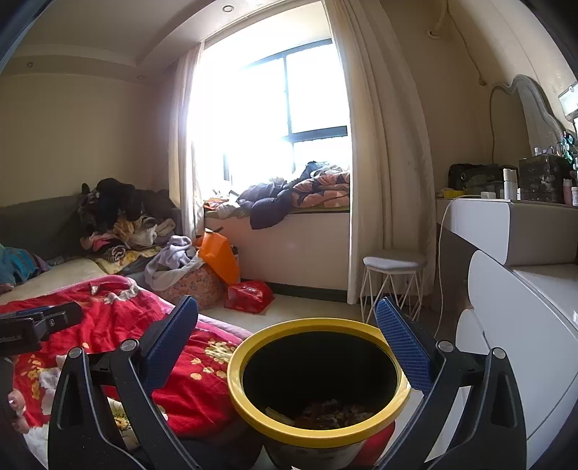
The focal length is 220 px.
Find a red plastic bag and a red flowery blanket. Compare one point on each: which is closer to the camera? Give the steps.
Red plastic bag: pixel (249, 296), depth ~ 150.0 cm
Red flowery blanket: pixel (119, 310), depth ~ 39.9 cm
Depths: 39.9 < 150.0
Closer to the camera: red flowery blanket
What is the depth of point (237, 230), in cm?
179.8
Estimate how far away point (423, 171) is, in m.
1.047
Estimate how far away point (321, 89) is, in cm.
193.4
